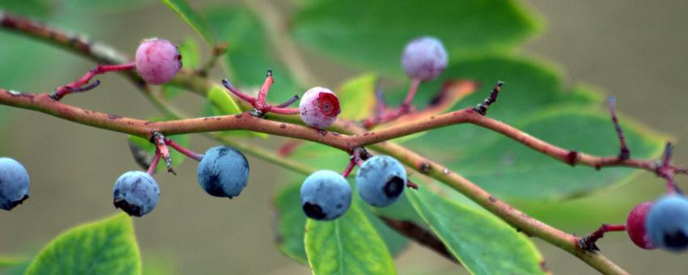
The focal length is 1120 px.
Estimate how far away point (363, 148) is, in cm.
23.1
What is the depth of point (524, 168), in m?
0.326
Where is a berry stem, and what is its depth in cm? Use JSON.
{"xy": [87, 78], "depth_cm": 23.8}
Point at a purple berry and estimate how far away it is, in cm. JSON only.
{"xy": [325, 196], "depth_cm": 22.3}
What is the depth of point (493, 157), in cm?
32.9
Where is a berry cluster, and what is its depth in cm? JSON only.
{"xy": [338, 190], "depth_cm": 22.4}
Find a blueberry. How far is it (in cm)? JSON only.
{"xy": [222, 171], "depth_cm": 22.8}
